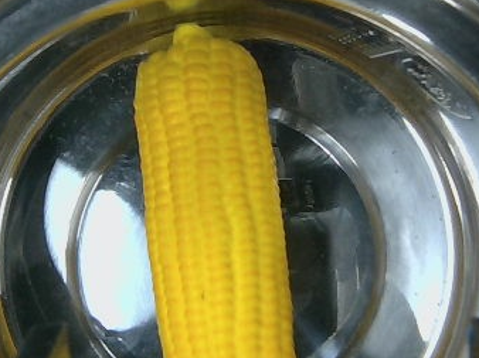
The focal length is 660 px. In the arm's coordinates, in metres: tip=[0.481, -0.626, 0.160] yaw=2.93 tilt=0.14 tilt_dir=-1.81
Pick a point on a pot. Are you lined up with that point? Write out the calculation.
Pot: at (454, 193)
Where the gripper would land: (253, 282)
Offset right in the image ~ 0.079 m
Offset up in the image ~ 0.024 m
Image right, in the arm's axes = (cos(yaw), sin(yaw)) = (cos(2.93), sin(2.93)) = (-0.978, 0.210)
Image up, in the arm's axes = (-sin(yaw), cos(yaw)) = (-0.210, -0.978)
Move = offset right * image right + offset up * image up = 0.079 * (-0.978, 0.210) + 0.024 * (-0.210, -0.978) = (-0.082, -0.007) m
Goal = tip + move = (0.481, -0.626) + (-0.082, -0.007) = (0.399, -0.633) m
Length of the move = sqrt((-0.082)**2 + (-0.007)**2) = 0.082 m
Lined up (within 0.02 m)? 0.082 >= 0.02, so no
